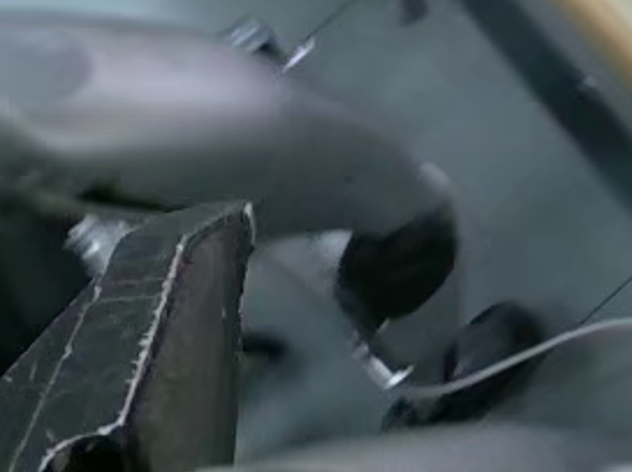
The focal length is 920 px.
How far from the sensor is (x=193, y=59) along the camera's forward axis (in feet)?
1.411

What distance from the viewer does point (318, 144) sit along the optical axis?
0.478m

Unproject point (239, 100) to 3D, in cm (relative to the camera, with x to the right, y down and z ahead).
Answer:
(-3.4, -6.3, 43.5)

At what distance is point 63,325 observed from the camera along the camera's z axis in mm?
75

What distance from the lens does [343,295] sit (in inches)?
24.52

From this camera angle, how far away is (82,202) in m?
0.385

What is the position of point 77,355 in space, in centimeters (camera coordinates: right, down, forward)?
(-1.7, 0.9, 7.1)

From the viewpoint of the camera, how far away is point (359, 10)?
3.348 feet

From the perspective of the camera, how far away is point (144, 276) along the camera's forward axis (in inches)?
3.09

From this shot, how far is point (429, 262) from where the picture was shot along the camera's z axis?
24.41 inches

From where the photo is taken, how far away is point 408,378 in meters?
0.734

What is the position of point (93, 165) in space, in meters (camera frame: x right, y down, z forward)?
(-0.087, -0.029, 0.379)
